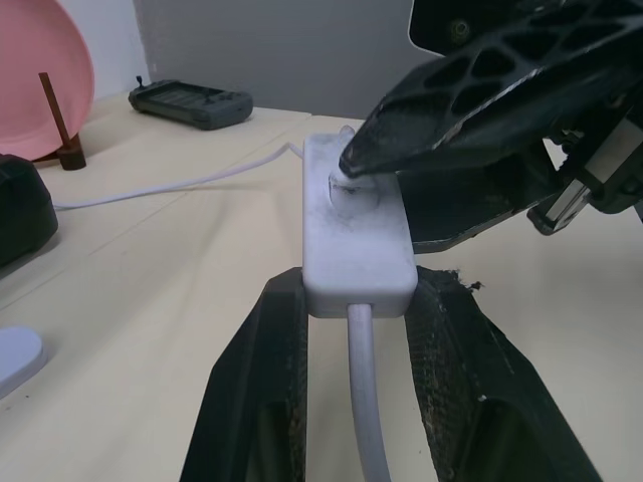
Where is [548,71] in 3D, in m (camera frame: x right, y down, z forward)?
(0.041, -0.031, 0.071)

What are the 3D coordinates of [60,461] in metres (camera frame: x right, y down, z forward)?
(-0.111, 0.093, 0.166)

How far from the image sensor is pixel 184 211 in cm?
34.4

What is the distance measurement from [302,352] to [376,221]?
36mm

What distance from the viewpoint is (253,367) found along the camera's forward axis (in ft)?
0.209

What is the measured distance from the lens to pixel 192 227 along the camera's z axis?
0.324 metres

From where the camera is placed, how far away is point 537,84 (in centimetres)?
7.1

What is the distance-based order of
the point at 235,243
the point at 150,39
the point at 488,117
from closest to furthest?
the point at 488,117 → the point at 235,243 → the point at 150,39

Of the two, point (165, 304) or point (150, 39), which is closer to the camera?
point (165, 304)

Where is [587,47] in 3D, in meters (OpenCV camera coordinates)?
(0.048, -0.035, 0.071)

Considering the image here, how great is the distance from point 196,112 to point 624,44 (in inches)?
21.20

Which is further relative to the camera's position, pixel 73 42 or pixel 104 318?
pixel 73 42

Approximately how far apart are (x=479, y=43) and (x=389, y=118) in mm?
22

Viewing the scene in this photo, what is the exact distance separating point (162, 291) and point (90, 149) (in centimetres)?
31.9

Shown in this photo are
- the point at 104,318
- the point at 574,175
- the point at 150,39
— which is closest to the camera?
the point at 574,175

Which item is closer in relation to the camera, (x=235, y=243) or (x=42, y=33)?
(x=235, y=243)

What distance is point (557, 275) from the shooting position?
27.1 cm

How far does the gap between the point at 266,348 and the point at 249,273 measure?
211 millimetres

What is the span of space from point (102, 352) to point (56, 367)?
0.023 meters

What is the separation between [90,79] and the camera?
43.6 centimetres

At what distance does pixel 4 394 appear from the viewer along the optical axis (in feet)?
0.628

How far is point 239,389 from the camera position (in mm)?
61

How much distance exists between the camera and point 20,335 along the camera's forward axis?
0.211 meters
